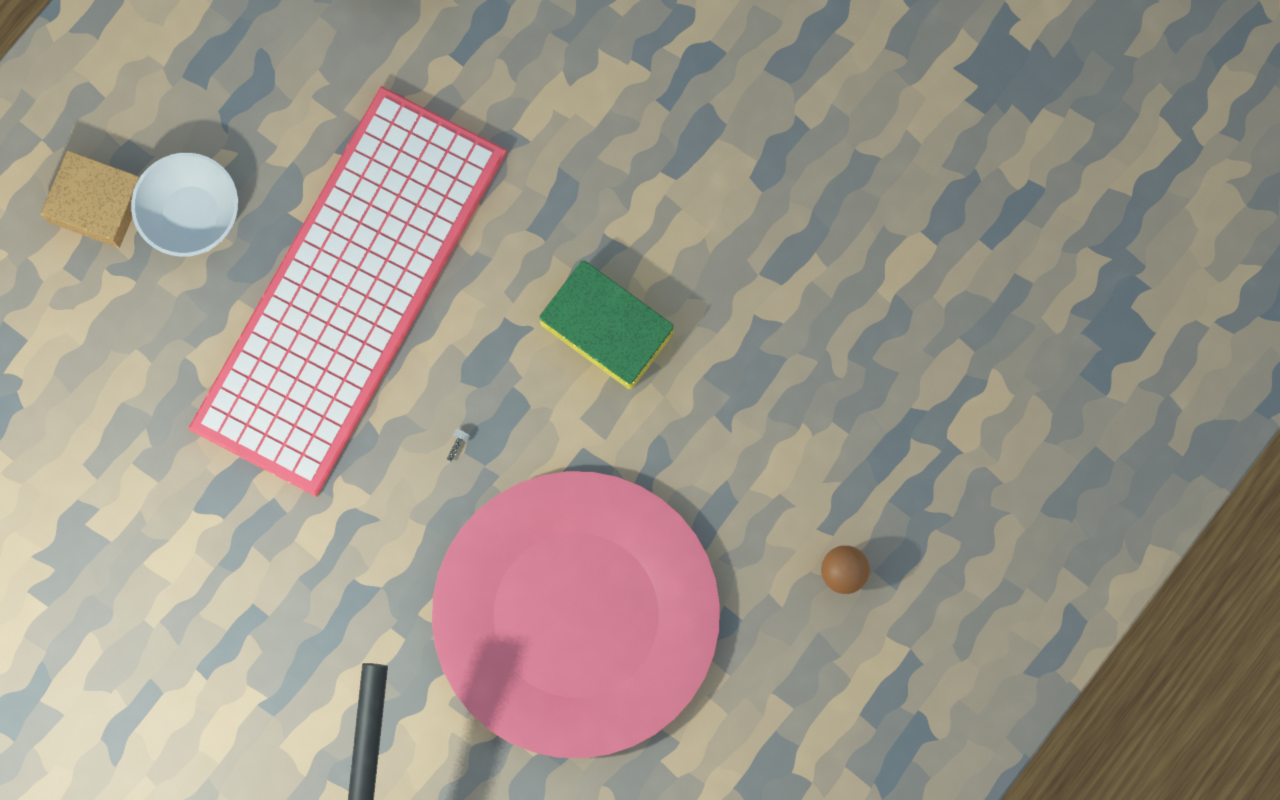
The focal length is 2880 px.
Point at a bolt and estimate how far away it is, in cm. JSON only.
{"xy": [457, 443], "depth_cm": 256.1}
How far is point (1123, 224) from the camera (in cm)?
260.3
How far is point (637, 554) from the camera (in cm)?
254.6
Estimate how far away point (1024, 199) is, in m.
2.608
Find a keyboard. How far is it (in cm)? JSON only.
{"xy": [348, 291], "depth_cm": 257.9}
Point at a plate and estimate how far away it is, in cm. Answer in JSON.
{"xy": [575, 614], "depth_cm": 253.7}
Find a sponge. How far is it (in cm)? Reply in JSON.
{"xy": [606, 324], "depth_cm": 255.8}
